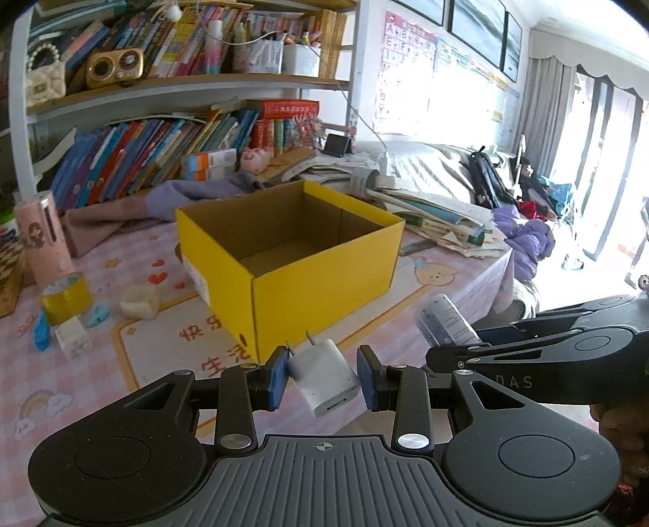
### Tell me the distance from the camera to the open yellow cardboard box at 325,276. I need it in centimeters. If something is missing from the image, reply "null".
33.4

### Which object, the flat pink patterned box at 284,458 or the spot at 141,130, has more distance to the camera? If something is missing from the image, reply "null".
null

### Give a pixel on a yellow tape roll, and its distance along the optical axis in centimeters. If something is missing from the image, reply "null".
65,298, 30.9 cm

### Could you estimate how far the spot at 410,211 is from the camera in centimeters?
66.8

### Check if the white plug charger at 323,375 is closer to camera than the spot at 365,82. Return a boolean. If something is missing from the image, reply "null".
true

### Of the two, the spot at 365,295 and the spot at 347,162, which is closest to the camera?
spot at 365,295

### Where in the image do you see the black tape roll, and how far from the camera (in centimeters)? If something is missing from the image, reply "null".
null

